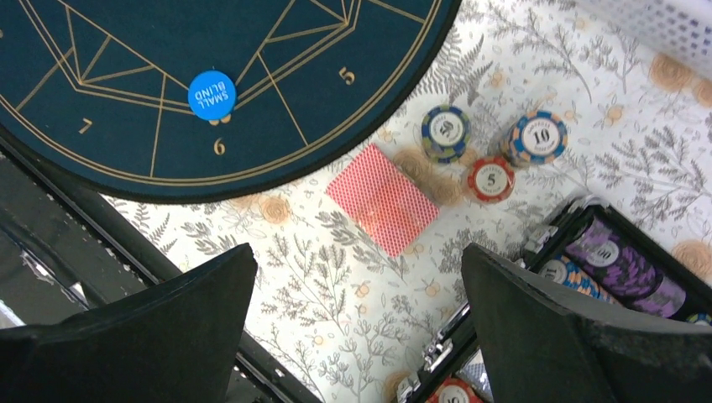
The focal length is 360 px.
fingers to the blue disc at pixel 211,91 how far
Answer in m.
Close to 0.295 metres.
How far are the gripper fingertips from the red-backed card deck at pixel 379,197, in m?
The gap is 0.195 metres.
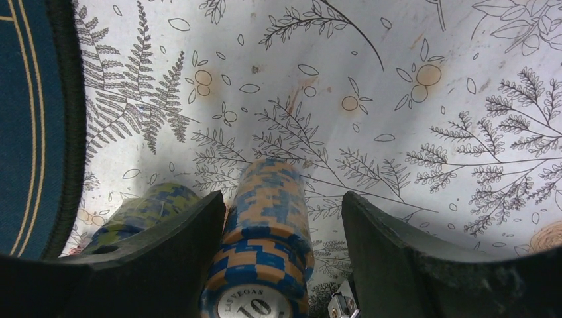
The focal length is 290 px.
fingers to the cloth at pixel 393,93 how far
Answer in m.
Close to 0.081 metres.
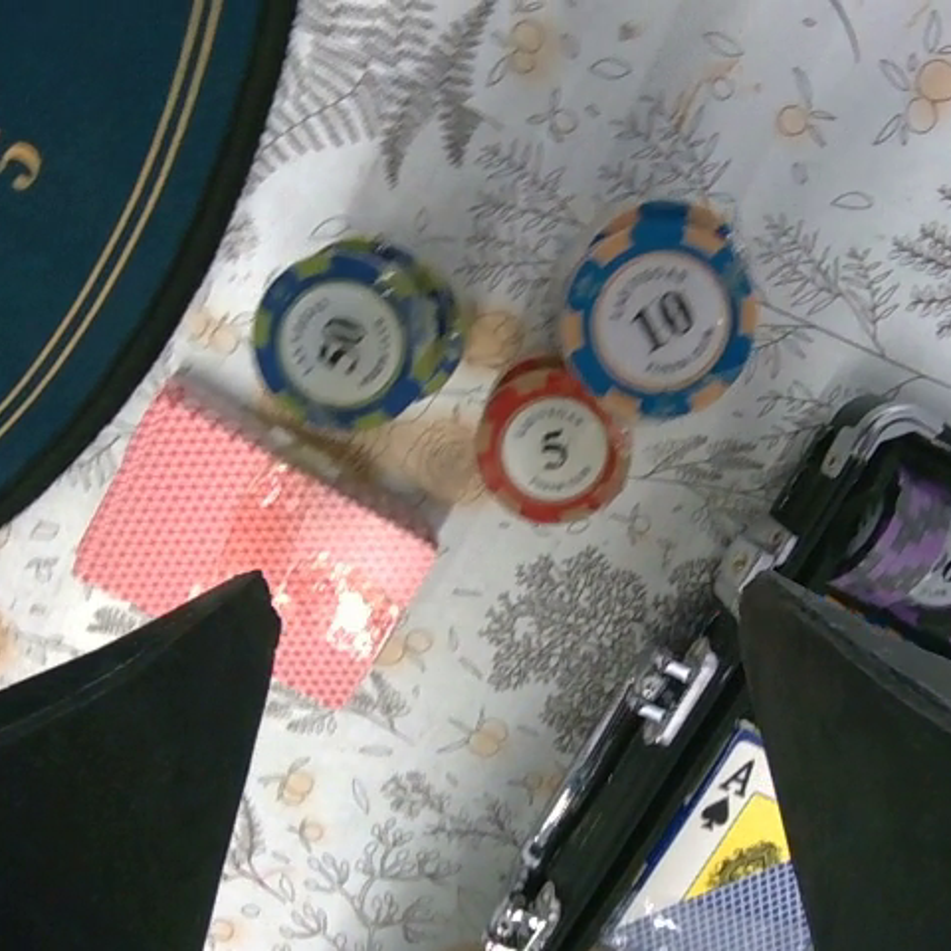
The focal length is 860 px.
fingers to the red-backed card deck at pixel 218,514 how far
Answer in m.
Close to 0.130 metres.
